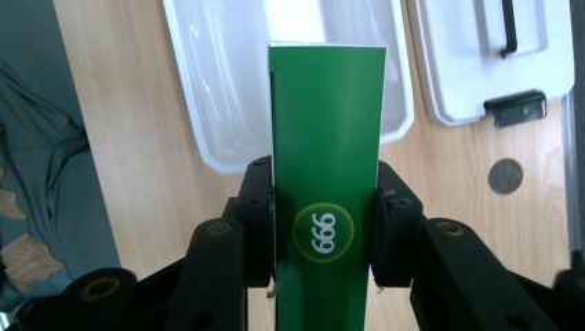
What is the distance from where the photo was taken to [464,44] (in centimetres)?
34.4

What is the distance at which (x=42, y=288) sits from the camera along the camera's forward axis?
0.441 meters

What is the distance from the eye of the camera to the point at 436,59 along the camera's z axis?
1.133 feet

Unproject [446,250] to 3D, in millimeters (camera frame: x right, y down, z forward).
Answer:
(34, 19, 66)

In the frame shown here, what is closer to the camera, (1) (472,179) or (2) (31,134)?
(1) (472,179)

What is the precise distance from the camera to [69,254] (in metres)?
0.436

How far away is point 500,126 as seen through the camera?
0.352 metres

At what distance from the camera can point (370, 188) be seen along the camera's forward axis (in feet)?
0.279

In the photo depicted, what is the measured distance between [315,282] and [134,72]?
34.7 cm

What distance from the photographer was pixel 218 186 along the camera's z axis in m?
0.369

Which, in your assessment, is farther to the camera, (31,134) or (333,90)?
(31,134)

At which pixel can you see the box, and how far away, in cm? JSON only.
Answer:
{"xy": [324, 138], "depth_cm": 8.1}

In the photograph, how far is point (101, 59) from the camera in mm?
341

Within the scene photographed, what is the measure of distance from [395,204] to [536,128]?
0.437 m

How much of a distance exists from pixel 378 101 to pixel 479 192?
39.6cm

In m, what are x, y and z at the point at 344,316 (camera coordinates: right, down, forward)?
(0.017, 0.049, 0.096)

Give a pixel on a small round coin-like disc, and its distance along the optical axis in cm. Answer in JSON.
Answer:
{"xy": [507, 177], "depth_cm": 40.0}

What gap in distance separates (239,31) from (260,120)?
106 mm

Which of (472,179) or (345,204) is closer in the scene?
(345,204)
